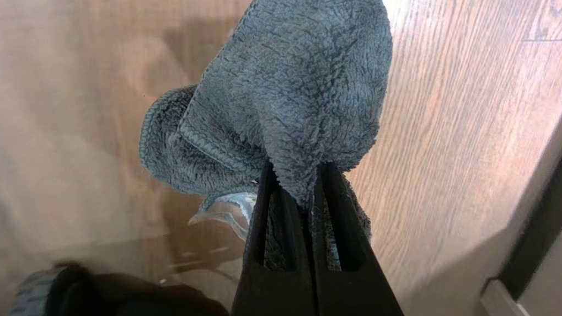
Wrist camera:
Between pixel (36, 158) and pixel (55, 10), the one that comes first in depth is pixel (55, 10).
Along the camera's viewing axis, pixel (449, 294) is 652 millimeters out.
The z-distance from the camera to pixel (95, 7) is 363 millimeters.
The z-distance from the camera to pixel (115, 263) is 536 millimeters.
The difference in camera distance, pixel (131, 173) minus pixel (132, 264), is -79 millimeters.
